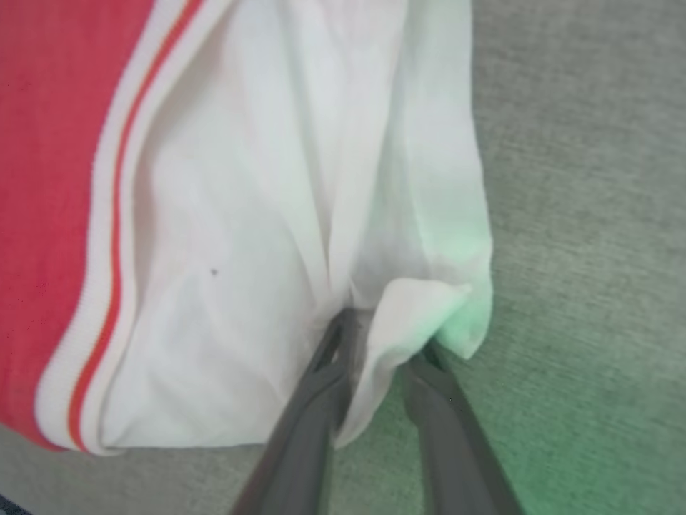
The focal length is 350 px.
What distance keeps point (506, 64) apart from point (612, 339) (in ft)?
0.201

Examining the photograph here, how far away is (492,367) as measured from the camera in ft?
0.249

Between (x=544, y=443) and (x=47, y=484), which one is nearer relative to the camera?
(x=544, y=443)

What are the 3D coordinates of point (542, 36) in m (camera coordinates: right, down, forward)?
(0.041, -0.045, 0.068)

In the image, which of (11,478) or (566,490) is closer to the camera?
(566,490)

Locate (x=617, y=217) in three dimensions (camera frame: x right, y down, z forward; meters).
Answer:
(0.056, -0.008, 0.067)

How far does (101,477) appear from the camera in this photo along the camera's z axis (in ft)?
0.361

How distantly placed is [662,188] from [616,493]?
6.6 cm

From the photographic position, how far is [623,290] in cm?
6.8

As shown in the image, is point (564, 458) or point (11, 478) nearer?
point (564, 458)

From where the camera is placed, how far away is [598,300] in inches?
2.73

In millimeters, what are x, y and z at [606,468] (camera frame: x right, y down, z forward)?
(58, 46, 72)

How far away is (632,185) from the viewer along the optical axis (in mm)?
66

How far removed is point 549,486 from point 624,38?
0.096 metres

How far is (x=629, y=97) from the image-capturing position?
0.065 meters

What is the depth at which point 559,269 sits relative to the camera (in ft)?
0.231

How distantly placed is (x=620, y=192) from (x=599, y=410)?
0.152 ft

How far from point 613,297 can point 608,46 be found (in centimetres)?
5.1

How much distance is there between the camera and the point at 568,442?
0.073 meters

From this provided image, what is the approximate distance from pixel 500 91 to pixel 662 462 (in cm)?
8.7

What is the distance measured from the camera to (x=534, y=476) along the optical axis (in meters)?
0.076
